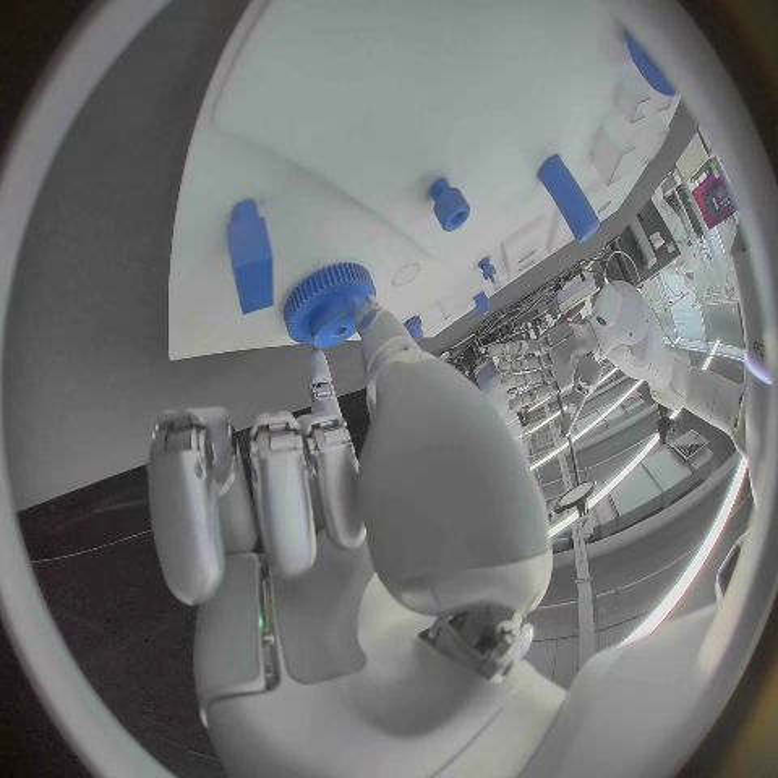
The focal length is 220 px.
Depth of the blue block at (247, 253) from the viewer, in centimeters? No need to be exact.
roughly 5cm
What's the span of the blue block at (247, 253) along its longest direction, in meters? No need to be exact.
roughly 0.03m
